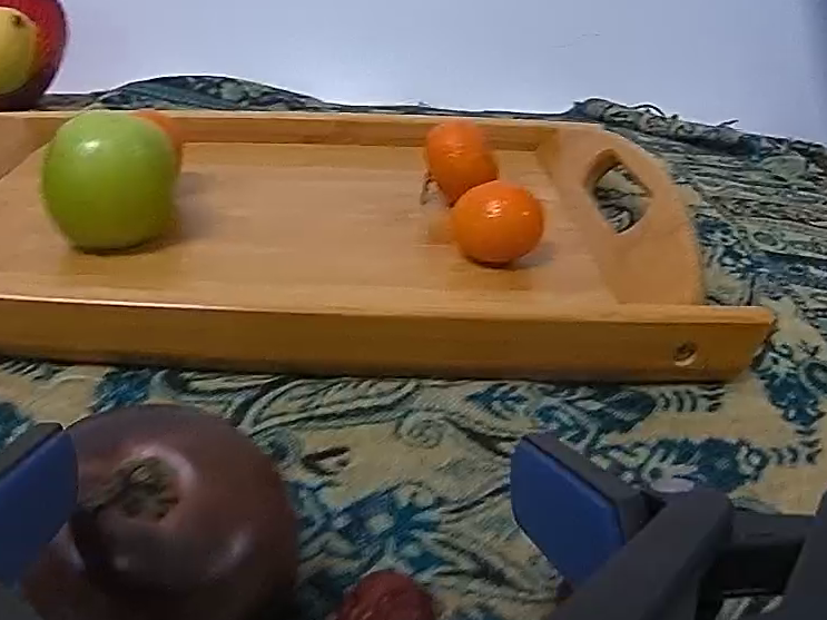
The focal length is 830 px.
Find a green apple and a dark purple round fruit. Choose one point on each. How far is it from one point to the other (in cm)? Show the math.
Green apple: pixel (109, 180), depth ≈ 33.1 cm
Dark purple round fruit: pixel (174, 525), depth ≈ 16.4 cm
Offset across the image ≈ 9.7 cm
Depth offset = 33.1 - 16.4 = 16.7 cm
Straight-line distance = √(offset across the image² + depth offset²) = √(9.7² + 16.7²) = 19.3 cm
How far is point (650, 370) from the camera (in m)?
0.257
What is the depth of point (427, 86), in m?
0.790
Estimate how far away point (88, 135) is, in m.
0.338
